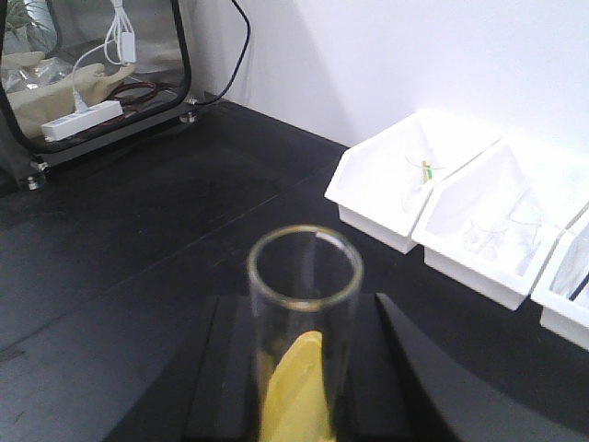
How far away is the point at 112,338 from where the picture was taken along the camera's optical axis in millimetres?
575

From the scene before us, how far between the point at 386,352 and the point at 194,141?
0.98 m

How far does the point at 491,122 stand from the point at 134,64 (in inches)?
28.68

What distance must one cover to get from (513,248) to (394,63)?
366mm

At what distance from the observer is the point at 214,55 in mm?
1172

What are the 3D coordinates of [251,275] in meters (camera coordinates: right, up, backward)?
(-0.009, -0.015, -0.095)

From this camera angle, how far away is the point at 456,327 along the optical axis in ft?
1.83

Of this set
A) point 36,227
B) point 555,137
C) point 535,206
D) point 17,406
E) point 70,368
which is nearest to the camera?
point 17,406

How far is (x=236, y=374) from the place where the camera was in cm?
8.8

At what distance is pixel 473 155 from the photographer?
68.0cm

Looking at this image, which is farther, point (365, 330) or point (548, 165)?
point (548, 165)

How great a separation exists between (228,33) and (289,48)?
0.21 m

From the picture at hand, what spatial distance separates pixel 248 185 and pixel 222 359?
77.5 cm

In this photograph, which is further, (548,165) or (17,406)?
(548,165)

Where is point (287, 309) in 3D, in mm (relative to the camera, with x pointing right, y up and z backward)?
(-1, -19, -85)

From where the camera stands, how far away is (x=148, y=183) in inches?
34.84

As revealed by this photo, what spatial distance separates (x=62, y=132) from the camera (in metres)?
0.95

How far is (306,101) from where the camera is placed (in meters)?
1.00

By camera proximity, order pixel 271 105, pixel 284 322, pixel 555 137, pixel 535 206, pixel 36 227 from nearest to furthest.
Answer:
1. pixel 284 322
2. pixel 555 137
3. pixel 535 206
4. pixel 36 227
5. pixel 271 105

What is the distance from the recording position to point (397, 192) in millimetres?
796

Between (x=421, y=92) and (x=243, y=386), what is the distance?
767 mm

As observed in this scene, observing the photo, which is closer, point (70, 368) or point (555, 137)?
point (70, 368)

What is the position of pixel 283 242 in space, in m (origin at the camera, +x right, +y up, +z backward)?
(-0.002, -0.008, -0.101)
